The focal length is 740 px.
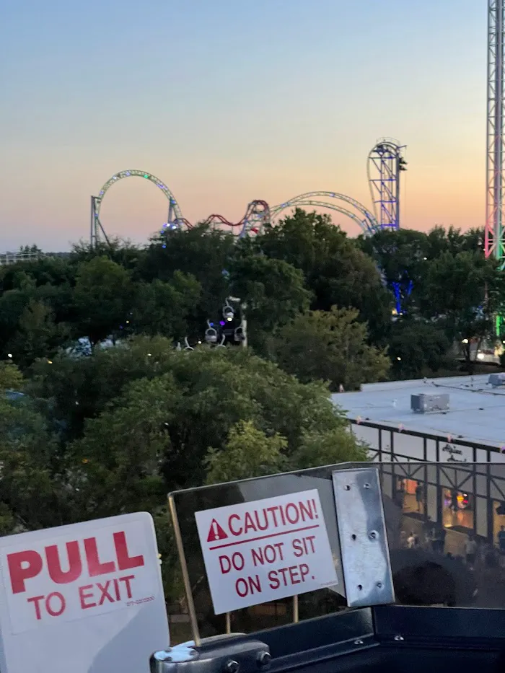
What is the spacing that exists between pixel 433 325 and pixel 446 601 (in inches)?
1609

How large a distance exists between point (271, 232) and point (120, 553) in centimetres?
4481

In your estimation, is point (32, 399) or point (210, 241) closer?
point (32, 399)

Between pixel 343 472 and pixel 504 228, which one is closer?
pixel 343 472

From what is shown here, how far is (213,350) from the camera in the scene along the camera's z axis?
17766 mm

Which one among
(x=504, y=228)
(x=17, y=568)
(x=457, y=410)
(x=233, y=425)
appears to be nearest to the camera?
(x=17, y=568)

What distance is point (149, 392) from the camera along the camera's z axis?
47.4 feet

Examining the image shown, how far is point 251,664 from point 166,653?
0.30 m

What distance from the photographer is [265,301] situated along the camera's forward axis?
1518 inches

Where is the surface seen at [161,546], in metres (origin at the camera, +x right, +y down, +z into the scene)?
(-1.10, 2.52, 8.89)

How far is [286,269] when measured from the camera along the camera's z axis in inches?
1550

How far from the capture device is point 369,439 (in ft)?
51.9

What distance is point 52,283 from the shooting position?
46750 millimetres

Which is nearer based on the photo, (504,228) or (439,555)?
(439,555)

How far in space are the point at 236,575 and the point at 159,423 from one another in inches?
442

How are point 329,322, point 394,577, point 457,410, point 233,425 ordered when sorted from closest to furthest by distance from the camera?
point 394,577 → point 233,425 → point 457,410 → point 329,322

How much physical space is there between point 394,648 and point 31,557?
4.71 ft

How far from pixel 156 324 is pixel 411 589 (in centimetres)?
3387

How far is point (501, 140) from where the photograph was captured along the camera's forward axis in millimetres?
40312

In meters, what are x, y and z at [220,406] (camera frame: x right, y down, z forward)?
(-0.62, 1.35, 14.33)

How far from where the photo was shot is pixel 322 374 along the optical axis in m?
33.9

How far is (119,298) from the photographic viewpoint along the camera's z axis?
128 feet

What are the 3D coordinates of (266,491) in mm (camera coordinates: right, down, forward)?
(58, 644, 3074)
